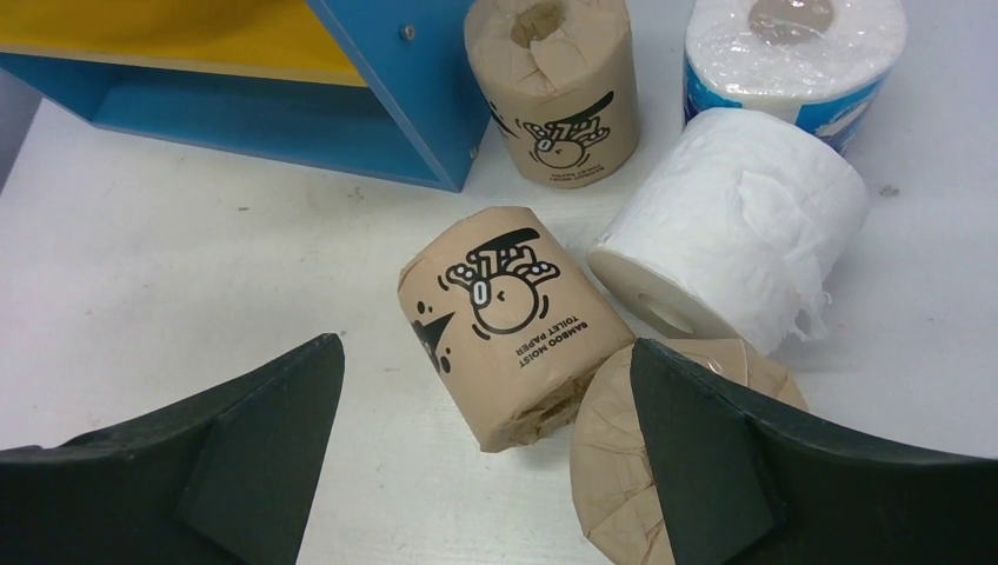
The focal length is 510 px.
If the gripper needs to retreat from the blue-wrapped roll @ (794, 53), does it go left or right from the camera's viewpoint? Format: JSON
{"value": "left"}
If this photo were flipped horizontally, which side of the blue-wrapped roll @ (794, 53) would the tan roll @ (505, 319) appear on, right or left? Format: JSON
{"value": "right"}
If a gradient fades the image to black at its bottom edge, which of the tan roll @ (505, 319) or the blue-wrapped roll @ (794, 53) would be dimmed more? Format: JSON
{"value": "the tan roll"}
